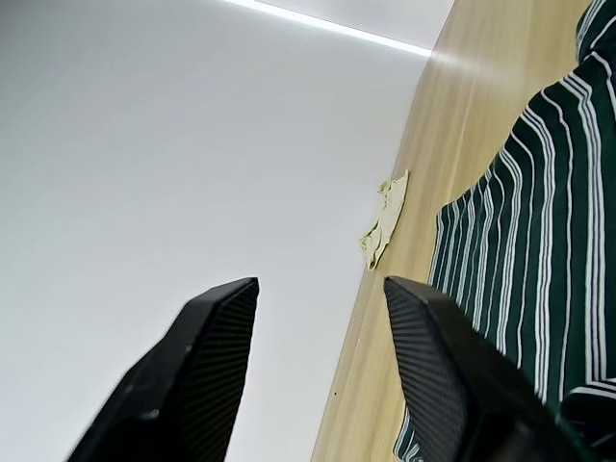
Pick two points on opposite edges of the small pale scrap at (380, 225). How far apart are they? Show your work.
Real size: about 21.3 cm
Edge pixels: (366, 265), (397, 179)
Size in pixels = sqrt((397 - 366)^2 + (265 - 179)^2) = 91 px
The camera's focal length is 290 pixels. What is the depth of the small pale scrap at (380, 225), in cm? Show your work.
Distance from the camera = focal length * real size / size in pixels = 290 * 21.3 / 91 = 67.9 cm
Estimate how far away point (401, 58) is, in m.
0.858
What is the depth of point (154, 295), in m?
0.651
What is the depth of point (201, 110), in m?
0.772
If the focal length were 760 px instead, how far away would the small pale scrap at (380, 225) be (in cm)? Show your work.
Distance from the camera = focal length * real size / size in pixels = 760 * 21.3 / 91 = 177.9 cm
